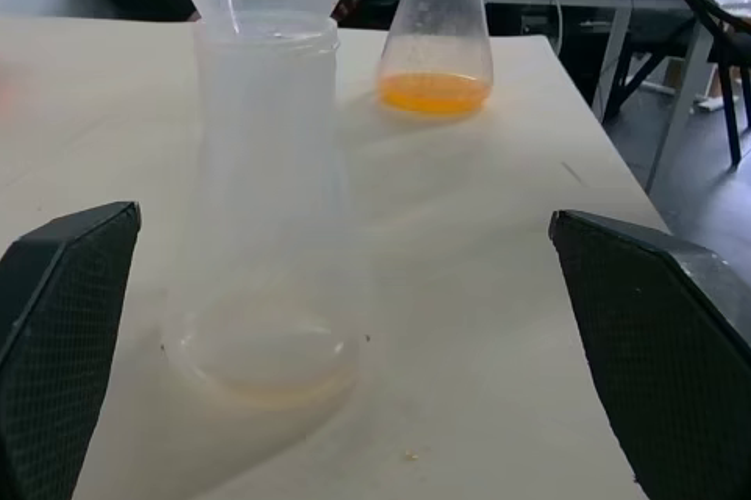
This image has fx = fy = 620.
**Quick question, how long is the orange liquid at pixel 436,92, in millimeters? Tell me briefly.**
90 mm.

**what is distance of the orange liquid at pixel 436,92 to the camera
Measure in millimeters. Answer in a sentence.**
I'd say 490 mm.

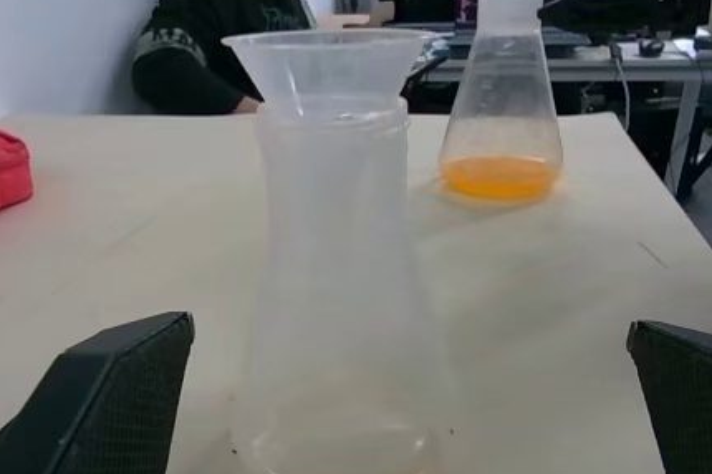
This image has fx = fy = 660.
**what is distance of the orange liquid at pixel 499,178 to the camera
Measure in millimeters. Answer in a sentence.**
I'd say 505 mm.

